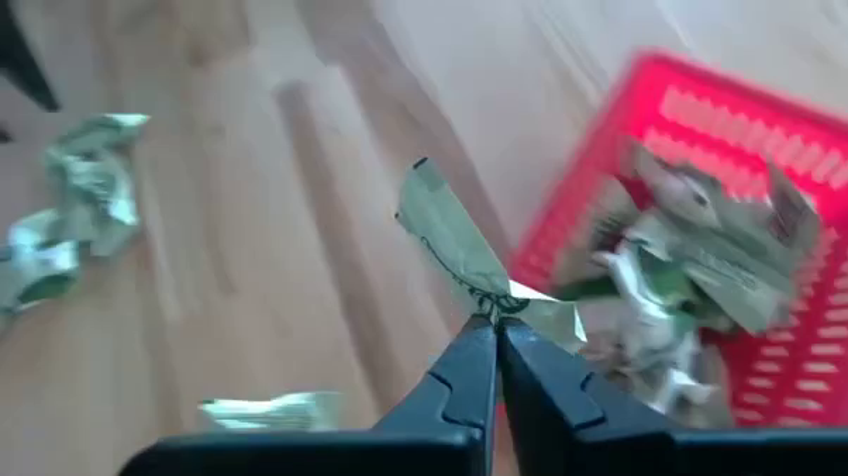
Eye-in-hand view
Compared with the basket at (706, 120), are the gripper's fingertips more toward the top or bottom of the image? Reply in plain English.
The gripper's fingertips are closer to the bottom edge than the basket at (706, 120).

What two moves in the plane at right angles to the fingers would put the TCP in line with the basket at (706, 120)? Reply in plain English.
I'd say 9.7 cm right and 4.1 cm up.

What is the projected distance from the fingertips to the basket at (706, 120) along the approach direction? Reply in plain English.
Roughly 11.0 cm.

